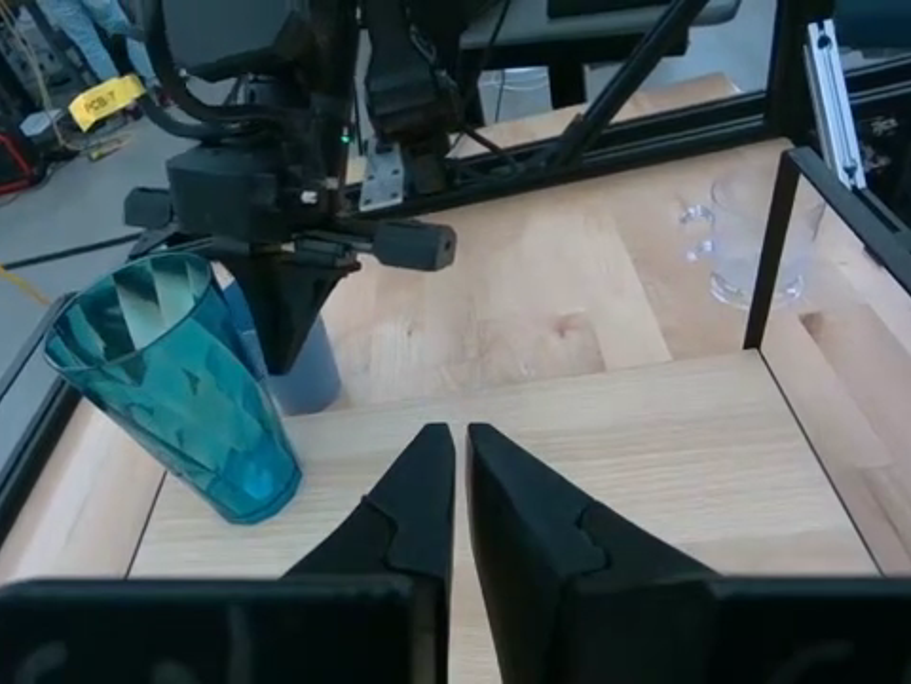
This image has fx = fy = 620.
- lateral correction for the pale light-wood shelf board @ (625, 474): Right
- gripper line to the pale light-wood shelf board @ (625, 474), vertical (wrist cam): 13 cm down
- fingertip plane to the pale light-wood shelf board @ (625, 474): 20 cm
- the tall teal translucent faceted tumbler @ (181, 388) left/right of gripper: Left
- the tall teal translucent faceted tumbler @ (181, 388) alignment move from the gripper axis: 12 cm left and 6 cm down
